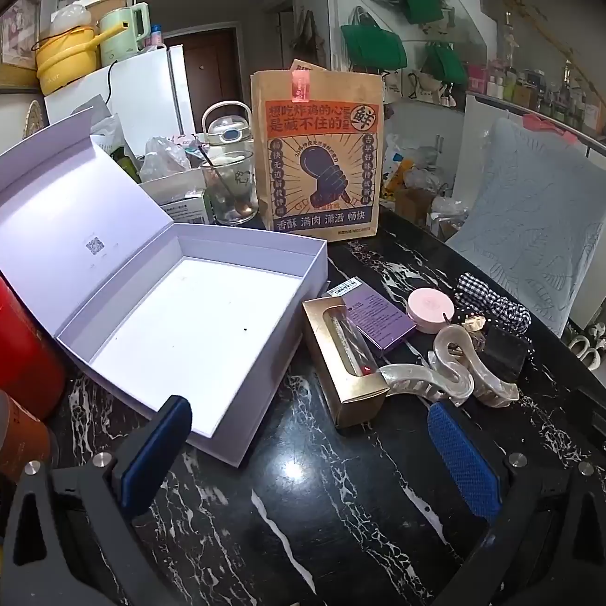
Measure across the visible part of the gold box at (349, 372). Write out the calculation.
Physical size: about 10.8 cm
Endpoints: (325, 298), (366, 421)
Size in pixels = sqrt((366 - 325)^2 + (421 - 298)^2) = 130 px
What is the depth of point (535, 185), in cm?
54.9
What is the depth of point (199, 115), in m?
2.82
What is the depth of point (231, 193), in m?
0.46
